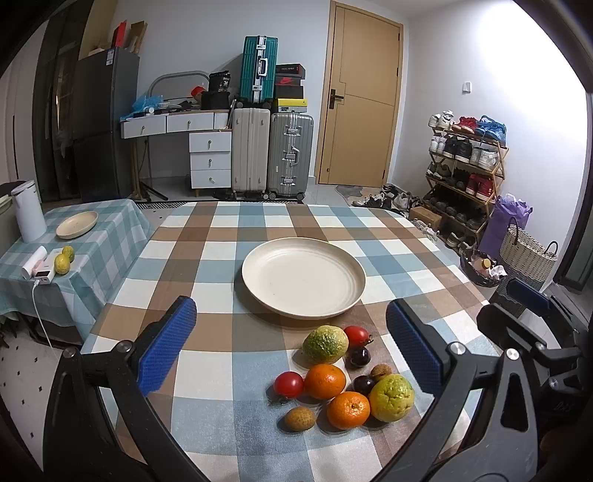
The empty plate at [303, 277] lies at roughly 0.38 m from the camera.
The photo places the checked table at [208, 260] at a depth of 0.40 m.
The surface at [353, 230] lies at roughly 0.56 m from the camera.
